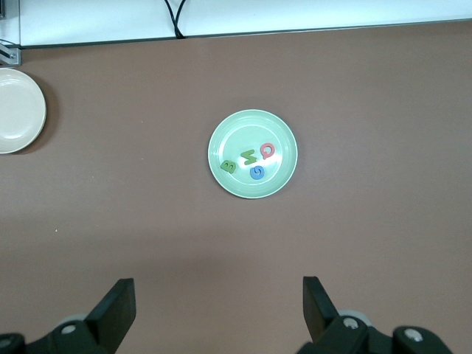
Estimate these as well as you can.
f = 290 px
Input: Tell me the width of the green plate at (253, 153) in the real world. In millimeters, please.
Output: 197
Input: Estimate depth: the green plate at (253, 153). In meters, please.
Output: 0.651
